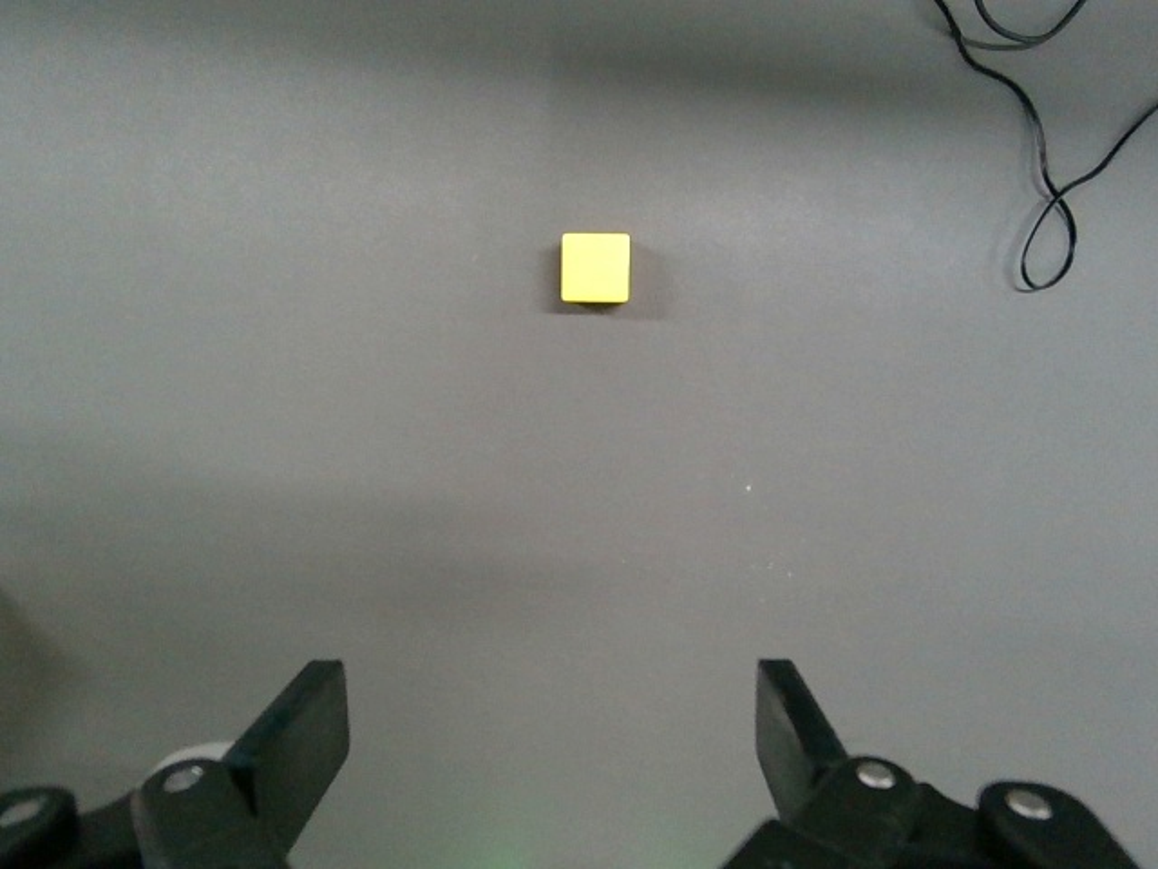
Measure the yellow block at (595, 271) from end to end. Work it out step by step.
Real size: about 5.0 cm
Opposite edges: (595, 234), (595, 303)
Size in pixels = 303 - 234 = 69 px
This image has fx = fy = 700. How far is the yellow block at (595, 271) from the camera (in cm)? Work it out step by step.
Distance = focal length * real size / size in pixels = 700 * 5.0 / 69 = 50.7 cm
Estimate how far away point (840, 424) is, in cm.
58.5
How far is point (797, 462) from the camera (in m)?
0.59
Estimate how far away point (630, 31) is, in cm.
53.6
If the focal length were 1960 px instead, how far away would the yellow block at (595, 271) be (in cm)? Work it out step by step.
Distance = focal length * real size / size in pixels = 1960 * 5.0 / 69 = 142.0 cm
